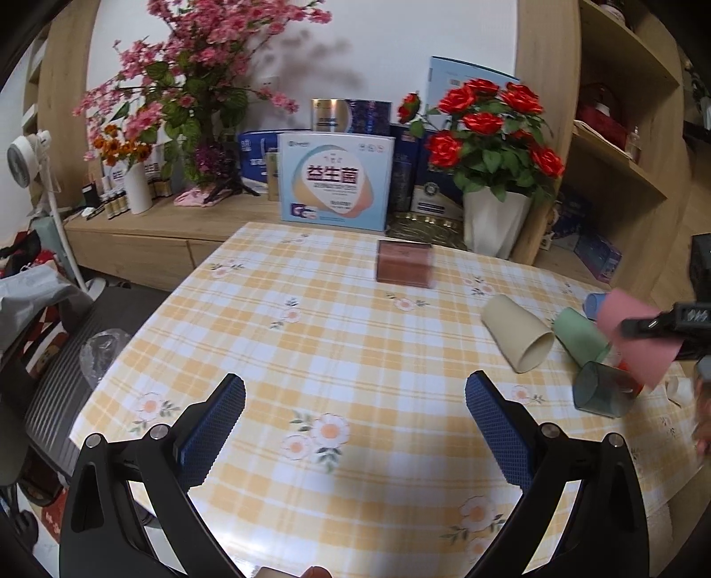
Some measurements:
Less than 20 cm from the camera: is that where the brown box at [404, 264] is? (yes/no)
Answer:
no
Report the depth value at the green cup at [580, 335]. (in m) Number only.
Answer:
0.308
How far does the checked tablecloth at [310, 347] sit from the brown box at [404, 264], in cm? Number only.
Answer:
19.6
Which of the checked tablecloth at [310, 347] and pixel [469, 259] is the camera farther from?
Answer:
pixel [469, 259]
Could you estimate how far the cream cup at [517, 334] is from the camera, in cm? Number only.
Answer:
30.1
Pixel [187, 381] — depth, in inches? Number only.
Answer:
10.7
